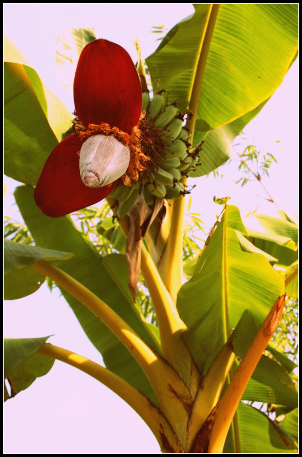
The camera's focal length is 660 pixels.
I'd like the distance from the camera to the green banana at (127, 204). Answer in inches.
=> 68.0 in
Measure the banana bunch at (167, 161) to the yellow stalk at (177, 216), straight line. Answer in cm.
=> 21.4 cm
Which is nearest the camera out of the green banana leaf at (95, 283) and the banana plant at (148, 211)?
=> the banana plant
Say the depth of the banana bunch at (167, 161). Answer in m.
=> 1.732 m
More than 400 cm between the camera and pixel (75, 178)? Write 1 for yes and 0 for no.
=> 0
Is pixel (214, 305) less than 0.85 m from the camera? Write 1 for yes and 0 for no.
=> 0
